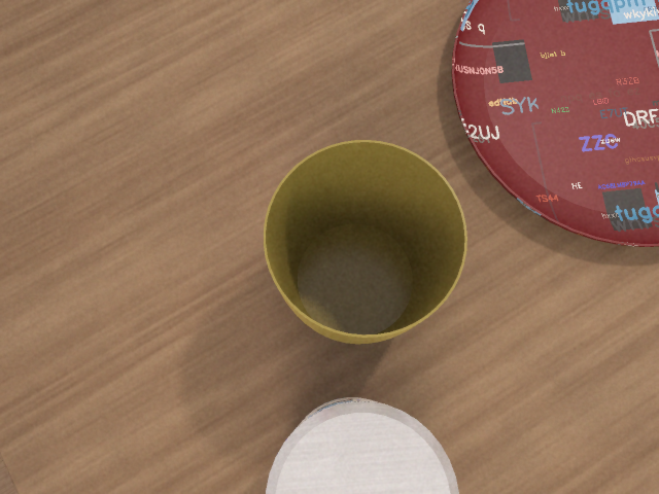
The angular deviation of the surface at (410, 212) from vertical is 5 deg.
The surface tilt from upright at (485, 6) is 62 deg.
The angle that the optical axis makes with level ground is 77 deg.
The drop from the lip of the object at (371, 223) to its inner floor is 10.5 cm.
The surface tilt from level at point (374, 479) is 0 deg.
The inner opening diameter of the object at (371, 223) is 8.3 cm.
